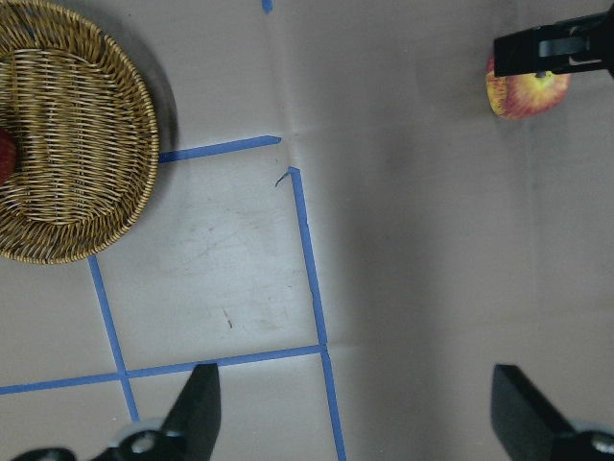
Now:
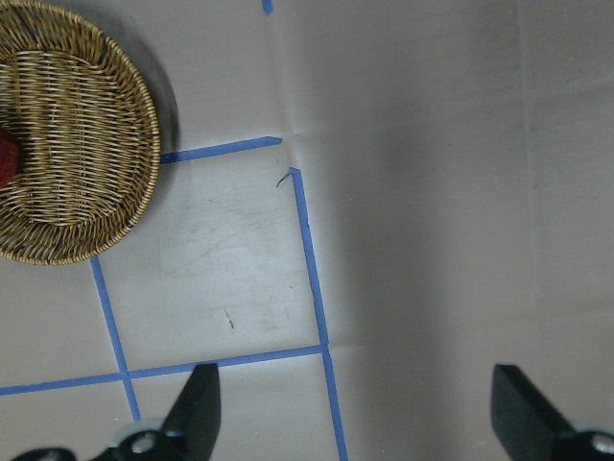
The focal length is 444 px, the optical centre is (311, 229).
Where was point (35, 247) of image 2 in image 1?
[32, 246]
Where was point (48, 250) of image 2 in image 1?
[46, 249]
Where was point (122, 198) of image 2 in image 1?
[120, 197]
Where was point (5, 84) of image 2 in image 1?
[3, 83]
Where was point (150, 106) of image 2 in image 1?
[148, 104]
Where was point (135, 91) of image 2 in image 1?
[134, 90]
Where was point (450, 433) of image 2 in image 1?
[448, 433]
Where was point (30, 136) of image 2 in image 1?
[27, 135]
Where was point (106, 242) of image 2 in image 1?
[104, 241]
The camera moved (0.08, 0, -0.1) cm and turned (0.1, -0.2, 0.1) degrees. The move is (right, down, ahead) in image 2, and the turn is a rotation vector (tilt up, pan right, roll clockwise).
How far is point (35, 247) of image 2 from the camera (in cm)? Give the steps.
Same point in image 1: (32, 246)
Lens distortion: small
Without the rotation = (32, 246) rotated by (-0.1, 0.2, -0.1) degrees = (34, 247)
Shift in x = 34 − 35 = -1 px, too small to triangulate
Estimated depth ≈ 46.0 cm
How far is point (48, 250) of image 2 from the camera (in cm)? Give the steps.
Same point in image 1: (46, 249)
Lens distortion: small
Without the rotation = (46, 249) rotated by (-0.1, 0.2, -0.1) degrees = (48, 250)
Shift in x = 48 − 48 = 0 px, too small to triangulate
Estimated depth ≈ 45.9 cm
